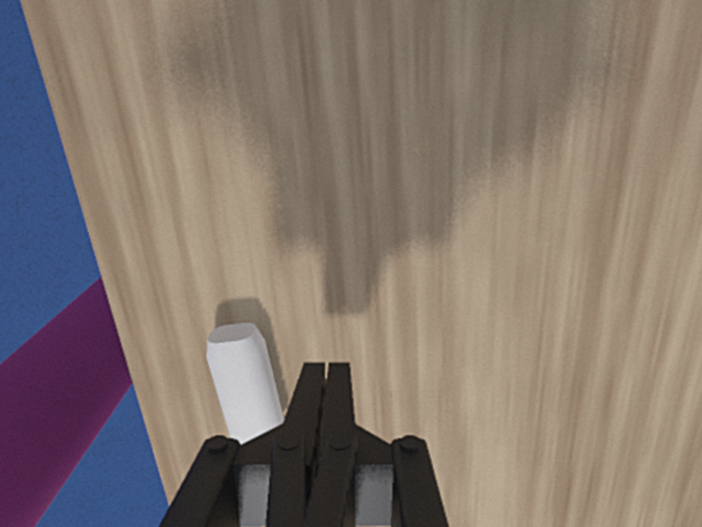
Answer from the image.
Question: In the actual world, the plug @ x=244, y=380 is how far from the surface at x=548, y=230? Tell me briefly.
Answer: The distance is about 0.106 meters.

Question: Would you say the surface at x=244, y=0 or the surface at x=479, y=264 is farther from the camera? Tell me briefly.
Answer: The surface at x=479, y=264.

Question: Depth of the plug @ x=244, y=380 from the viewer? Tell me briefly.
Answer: 0.162 meters.

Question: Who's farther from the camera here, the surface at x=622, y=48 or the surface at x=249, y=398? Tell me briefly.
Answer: The surface at x=249, y=398 lies farther out.

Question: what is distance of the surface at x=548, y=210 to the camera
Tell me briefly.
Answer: It's roughly 0.155 meters from the lens.

